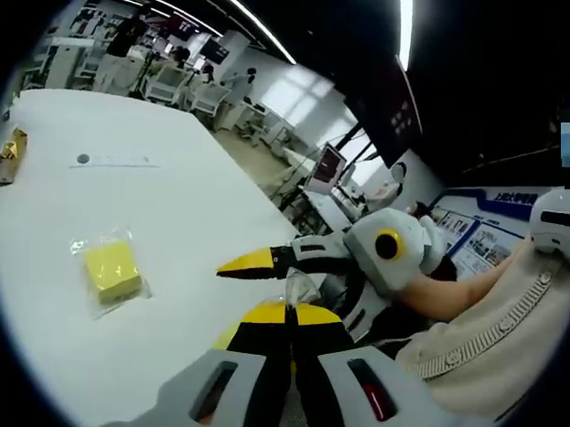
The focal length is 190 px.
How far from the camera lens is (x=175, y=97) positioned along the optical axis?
2096 millimetres

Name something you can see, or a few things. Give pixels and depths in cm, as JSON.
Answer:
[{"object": "table", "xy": [177, 203], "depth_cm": 44.4}]

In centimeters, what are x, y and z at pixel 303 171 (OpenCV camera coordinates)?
(20.4, -47.1, 213.7)

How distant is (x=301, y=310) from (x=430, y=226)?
15.3cm

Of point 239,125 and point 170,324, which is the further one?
point 239,125

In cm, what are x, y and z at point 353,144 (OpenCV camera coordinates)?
(163.2, -164.2, 423.5)

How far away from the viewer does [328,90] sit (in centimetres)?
419.7

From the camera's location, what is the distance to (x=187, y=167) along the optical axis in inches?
23.11

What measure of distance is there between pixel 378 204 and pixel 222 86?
9.349 ft

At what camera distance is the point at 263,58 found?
452.4 centimetres

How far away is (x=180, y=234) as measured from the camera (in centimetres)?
38.7

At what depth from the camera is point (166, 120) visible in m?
0.72

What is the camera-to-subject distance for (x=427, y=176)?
11.540 feet

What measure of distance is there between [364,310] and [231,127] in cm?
450.6

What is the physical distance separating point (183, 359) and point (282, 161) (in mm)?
4939

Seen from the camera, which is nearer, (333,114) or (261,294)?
(261,294)

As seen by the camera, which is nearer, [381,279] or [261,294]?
[381,279]

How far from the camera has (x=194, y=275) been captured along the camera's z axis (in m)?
0.34
